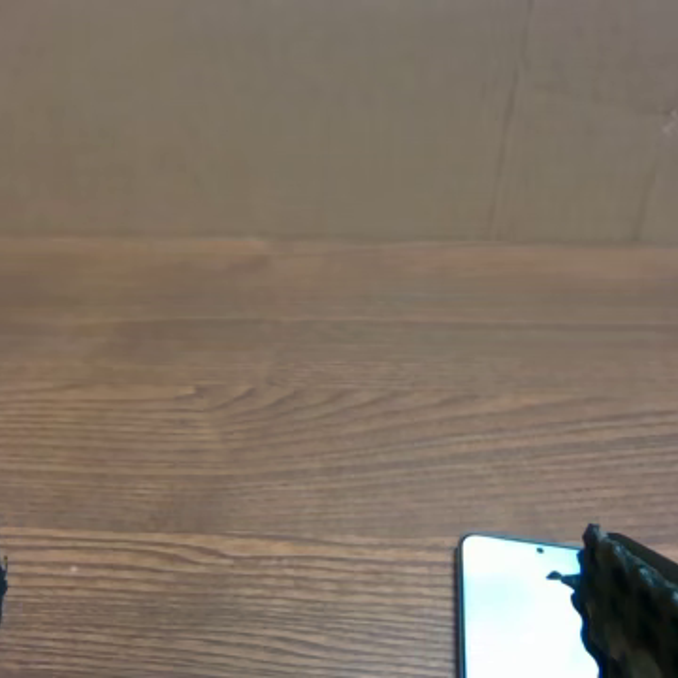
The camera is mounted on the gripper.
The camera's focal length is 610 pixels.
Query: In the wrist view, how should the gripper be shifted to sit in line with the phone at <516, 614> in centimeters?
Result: right 9.5 / down 14.7
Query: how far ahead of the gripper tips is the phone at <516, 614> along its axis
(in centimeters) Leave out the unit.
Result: 11.1
